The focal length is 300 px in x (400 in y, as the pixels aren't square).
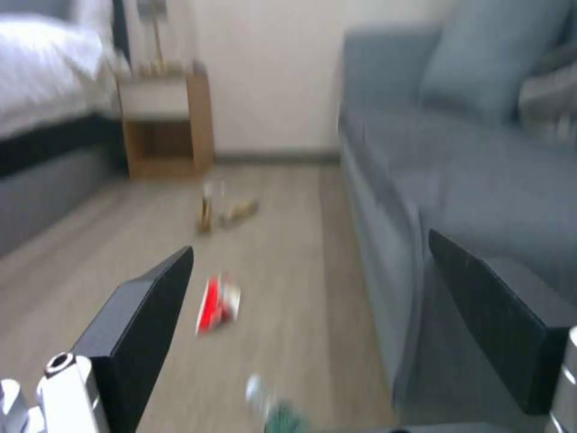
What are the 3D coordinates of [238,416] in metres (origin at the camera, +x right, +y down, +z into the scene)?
(-0.090, 0.277, 0.532)

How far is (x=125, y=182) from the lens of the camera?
1.66 m

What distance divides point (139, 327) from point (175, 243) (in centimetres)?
105.9

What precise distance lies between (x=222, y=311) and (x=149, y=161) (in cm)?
124.6

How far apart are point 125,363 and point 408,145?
0.69 metres

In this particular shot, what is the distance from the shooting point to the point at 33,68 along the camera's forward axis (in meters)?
1.11

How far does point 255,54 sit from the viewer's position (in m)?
1.77

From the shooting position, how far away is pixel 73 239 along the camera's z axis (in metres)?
1.12

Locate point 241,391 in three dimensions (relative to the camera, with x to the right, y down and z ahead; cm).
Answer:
(-9.0, 26.2, 57.6)

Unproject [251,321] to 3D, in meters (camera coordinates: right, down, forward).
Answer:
(-0.091, 0.203, 0.736)

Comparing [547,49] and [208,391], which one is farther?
[547,49]

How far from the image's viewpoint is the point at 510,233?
35.1 cm

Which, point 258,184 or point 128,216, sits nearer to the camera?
point 128,216

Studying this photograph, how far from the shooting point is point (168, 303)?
0.10m

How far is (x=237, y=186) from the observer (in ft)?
5.14

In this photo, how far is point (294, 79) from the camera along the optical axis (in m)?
1.78

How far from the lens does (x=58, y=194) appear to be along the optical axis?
49.86 inches

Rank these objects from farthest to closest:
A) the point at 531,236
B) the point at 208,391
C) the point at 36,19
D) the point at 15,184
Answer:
the point at 36,19 > the point at 15,184 > the point at 208,391 > the point at 531,236

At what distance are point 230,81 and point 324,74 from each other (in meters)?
0.57

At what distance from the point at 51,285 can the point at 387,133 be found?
40.59 inches

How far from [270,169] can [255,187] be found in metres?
0.31

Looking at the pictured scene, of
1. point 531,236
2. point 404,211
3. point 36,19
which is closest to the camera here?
point 531,236

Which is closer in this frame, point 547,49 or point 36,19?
point 547,49
